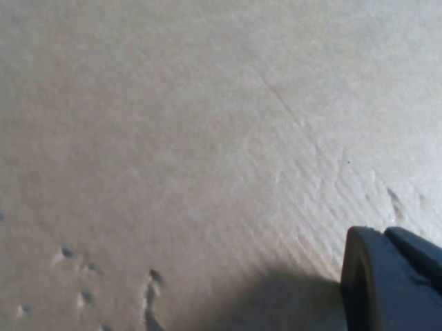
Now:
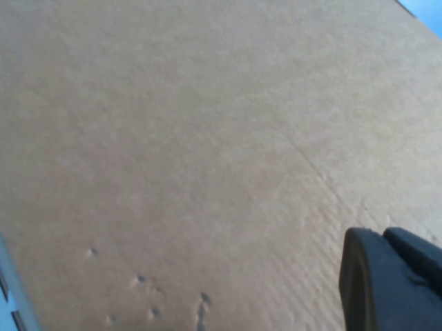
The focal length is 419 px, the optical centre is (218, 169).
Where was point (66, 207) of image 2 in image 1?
out of view
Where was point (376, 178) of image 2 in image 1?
[360, 126]
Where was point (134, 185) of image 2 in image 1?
[58, 126]
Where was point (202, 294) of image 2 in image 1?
[152, 271]
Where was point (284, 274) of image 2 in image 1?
[256, 243]
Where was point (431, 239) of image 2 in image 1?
[417, 198]
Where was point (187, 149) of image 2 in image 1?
[132, 80]
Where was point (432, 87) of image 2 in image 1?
[417, 24]
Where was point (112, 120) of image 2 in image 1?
[28, 35]
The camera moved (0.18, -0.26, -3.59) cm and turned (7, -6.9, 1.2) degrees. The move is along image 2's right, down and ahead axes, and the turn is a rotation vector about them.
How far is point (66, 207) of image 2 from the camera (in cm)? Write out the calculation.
Same point in image 1: out of view, so can't triangulate
Depth ≈ 14.2 cm
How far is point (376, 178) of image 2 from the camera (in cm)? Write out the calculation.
Same point in image 1: (360, 126)
Lens distortion: small
Corrected for the turn = (360, 126) rotated by (-7, 6.9, -1.2) degrees = (418, 173)
Shift in x = 418 - 376 = 42 px
Pixels from centre = 418 - 218 = 200 px
Depth = (focal length × move right - pixels from centre × move ahead) / shift = (419 × 0.18 - 200 × (-3.59)) / 42 = (75.42 - (-718)) / 42 = 793.42 / 42 = 18.9 cm
